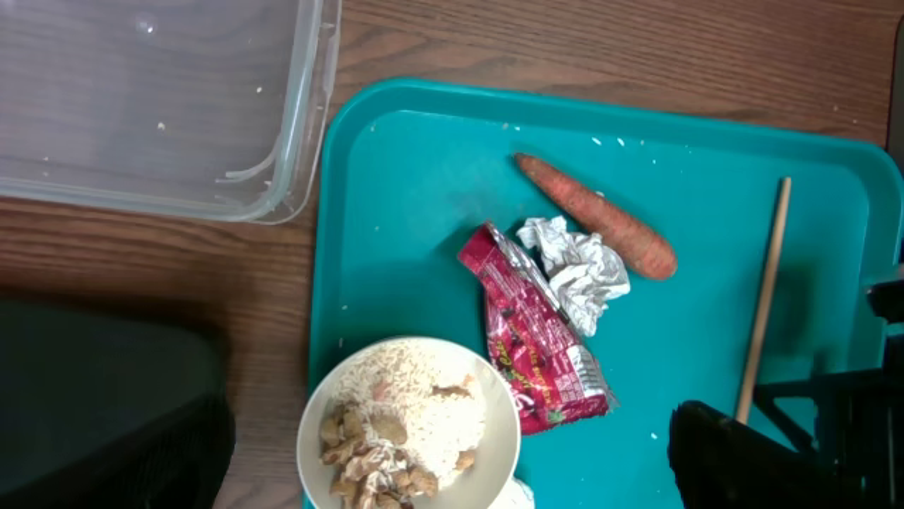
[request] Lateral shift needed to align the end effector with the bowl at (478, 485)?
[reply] 1.5 centimeters right
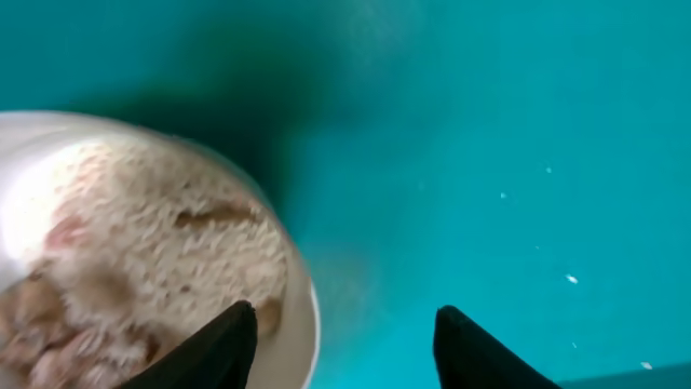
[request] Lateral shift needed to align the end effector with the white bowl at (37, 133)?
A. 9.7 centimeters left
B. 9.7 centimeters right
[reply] A
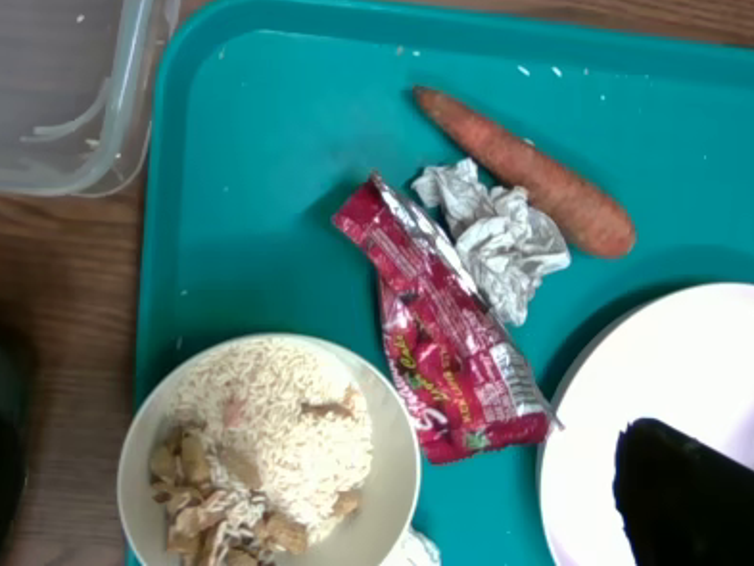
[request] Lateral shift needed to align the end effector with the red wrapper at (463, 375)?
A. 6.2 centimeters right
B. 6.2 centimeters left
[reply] A
